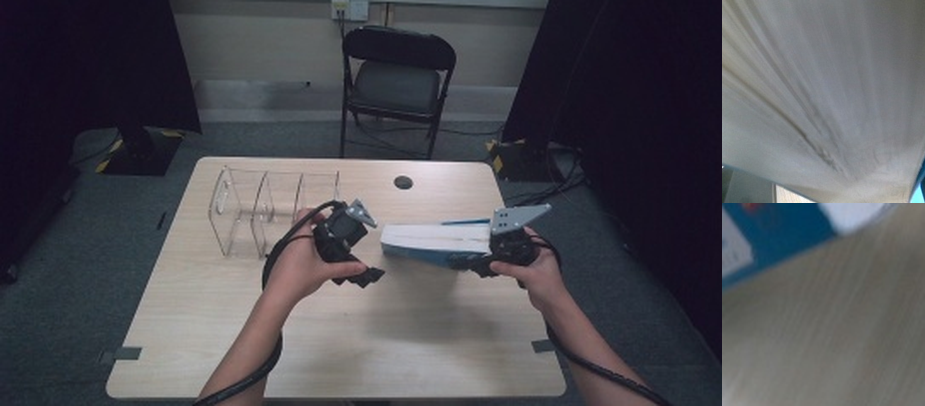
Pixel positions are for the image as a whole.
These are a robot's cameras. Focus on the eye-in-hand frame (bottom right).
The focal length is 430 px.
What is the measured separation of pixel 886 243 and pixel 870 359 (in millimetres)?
95

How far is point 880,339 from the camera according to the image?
0.983 feet

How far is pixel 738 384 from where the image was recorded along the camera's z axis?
27.1 centimetres

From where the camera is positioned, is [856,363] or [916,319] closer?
[856,363]

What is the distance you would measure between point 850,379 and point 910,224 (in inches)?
5.42

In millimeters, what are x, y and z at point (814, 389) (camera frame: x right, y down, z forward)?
(-6, 55, 277)

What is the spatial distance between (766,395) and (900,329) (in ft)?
0.338

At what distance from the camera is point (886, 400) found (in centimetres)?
27.9

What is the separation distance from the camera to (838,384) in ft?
0.918

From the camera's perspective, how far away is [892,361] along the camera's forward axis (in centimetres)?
29.3

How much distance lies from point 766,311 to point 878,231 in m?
0.109

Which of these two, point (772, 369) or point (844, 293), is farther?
point (844, 293)

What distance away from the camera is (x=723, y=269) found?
0.176m

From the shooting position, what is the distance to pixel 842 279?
318 mm

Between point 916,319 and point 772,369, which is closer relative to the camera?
point 772,369

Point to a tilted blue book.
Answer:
(774, 211)

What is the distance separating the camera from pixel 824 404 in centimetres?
27.2

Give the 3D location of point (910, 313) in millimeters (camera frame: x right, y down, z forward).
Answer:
(60, 7, 312)
